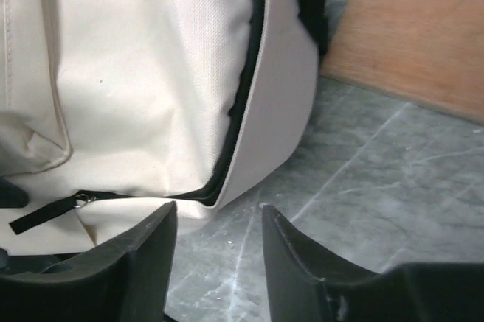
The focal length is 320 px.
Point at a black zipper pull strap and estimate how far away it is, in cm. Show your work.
Location: (78, 200)
Endpoints: (12, 228), (91, 194)
Apparent size = √((91 − 12)² + (228 − 194)²) = 86 px
Actual size ≈ 6.3 cm
Distance from the camera = focal length × actual size / apparent size = 320 × 6.3 / 86 = 23.4 cm
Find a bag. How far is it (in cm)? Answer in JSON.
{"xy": [126, 101], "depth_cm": 20.4}
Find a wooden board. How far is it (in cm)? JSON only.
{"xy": [439, 49], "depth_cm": 23.4}
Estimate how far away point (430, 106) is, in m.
0.239
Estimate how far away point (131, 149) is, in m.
0.218
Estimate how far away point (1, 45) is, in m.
0.203
